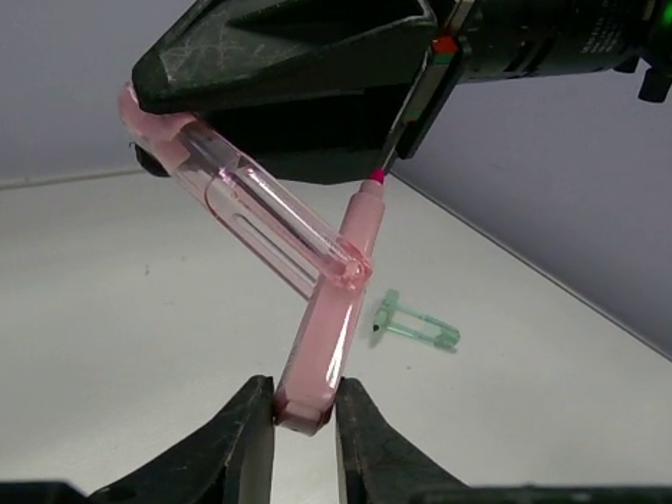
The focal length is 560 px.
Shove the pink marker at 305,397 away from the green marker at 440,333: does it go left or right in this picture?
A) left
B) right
A)
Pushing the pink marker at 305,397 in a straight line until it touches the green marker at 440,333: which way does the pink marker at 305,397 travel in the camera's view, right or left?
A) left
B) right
B)
